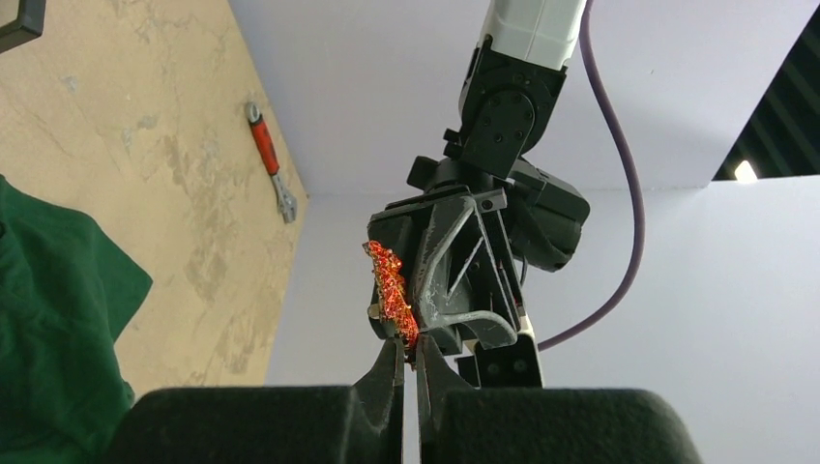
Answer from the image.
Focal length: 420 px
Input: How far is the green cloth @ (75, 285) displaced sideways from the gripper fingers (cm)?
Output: 23.2 cm left
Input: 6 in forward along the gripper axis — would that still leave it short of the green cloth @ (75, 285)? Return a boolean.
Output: false
